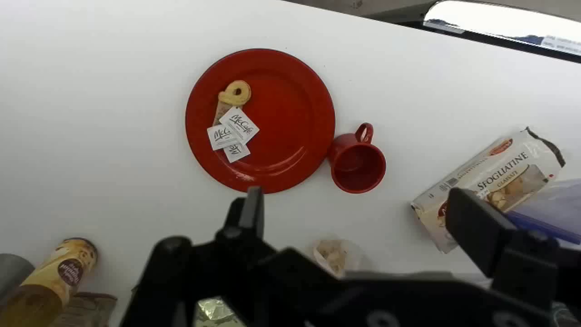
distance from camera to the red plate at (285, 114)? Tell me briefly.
From where the picture was taken, the red plate at (285, 114) is about 23.6 inches away.
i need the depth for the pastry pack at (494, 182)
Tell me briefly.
From the viewpoint of this photo, the pastry pack at (494, 182) is 22.7 inches away.
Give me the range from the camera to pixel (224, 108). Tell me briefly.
The camera is separated from pixel (224, 108) by 23.0 inches.
